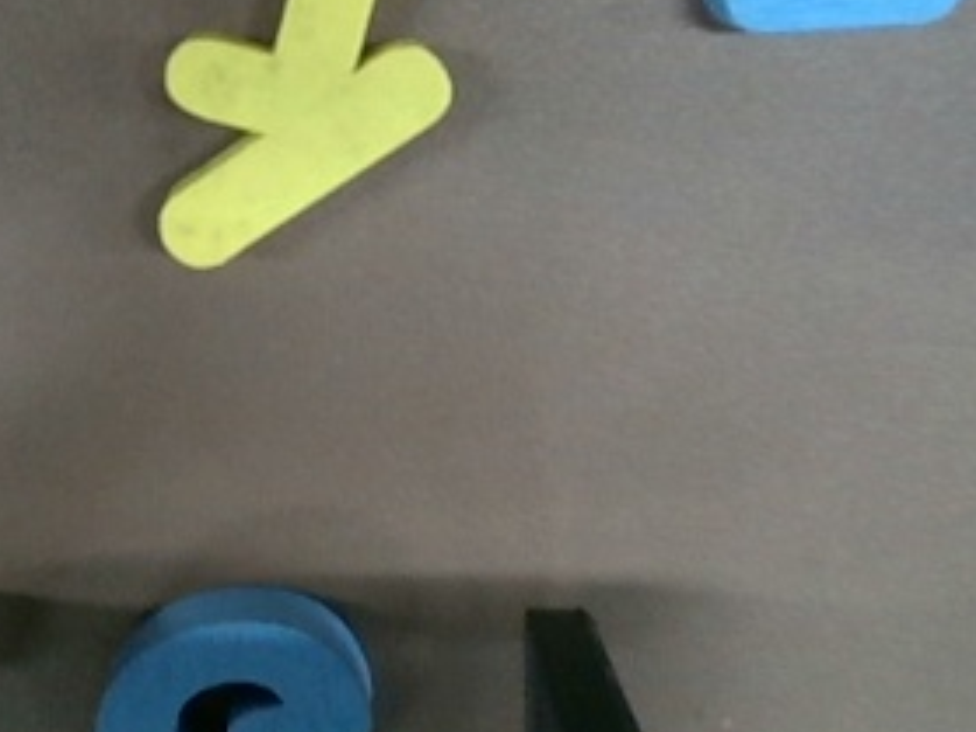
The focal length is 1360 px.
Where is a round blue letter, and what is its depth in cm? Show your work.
Pixel: (232, 726)
Edge pixels: (96, 721), (372, 731)
Apparent size = √((372 − 96)² + (731 − 721)²) = 276 px
True size ≈ 3.1 cm
Distance = focal length × true size / apparent size = 1360 × 3.1 / 276 = 15.3 cm
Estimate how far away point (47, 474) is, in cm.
15.2
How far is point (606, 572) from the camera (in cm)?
15.4
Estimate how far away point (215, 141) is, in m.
0.14
